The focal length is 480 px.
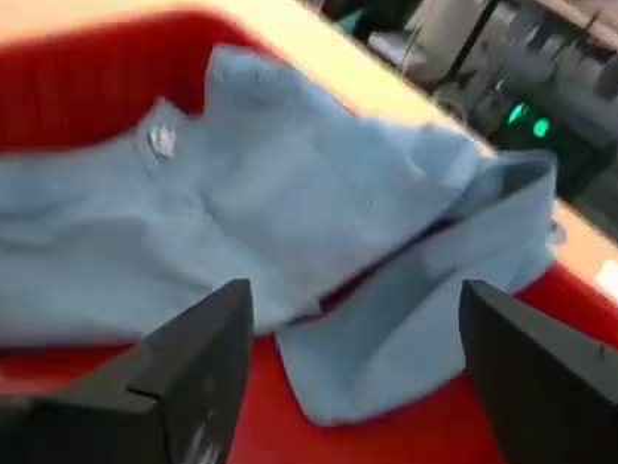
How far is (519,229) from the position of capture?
0.408 metres

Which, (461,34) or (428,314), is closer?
(428,314)

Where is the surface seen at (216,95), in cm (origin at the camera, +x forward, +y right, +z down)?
(46.6, -9.0, -13.2)

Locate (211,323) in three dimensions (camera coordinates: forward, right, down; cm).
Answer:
(8.0, -1.6, 1.5)

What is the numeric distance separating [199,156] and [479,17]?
7.650 ft

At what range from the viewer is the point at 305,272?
0.469m

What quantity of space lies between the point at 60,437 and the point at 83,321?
41.8cm

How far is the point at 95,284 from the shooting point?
17.13 inches

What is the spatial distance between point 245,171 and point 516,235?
0.259 metres

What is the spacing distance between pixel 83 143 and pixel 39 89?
0.252 feet

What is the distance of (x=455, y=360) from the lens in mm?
444

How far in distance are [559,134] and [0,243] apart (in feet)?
6.953

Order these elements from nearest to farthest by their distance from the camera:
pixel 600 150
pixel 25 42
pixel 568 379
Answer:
pixel 568 379, pixel 25 42, pixel 600 150

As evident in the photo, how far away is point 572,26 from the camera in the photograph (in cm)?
209.0

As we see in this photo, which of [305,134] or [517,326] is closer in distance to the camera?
[517,326]

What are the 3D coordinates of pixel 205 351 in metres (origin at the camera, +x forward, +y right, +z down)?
(0.072, -0.015, 0.018)

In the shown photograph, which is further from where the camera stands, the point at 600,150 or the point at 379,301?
the point at 600,150

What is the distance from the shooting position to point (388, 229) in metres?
0.425

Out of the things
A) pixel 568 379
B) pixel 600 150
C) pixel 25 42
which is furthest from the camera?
pixel 600 150

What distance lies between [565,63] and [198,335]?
8.396 feet

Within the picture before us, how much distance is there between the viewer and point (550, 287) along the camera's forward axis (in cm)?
43.9

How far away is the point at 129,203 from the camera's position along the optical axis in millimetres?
466

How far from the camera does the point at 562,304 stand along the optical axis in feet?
1.436
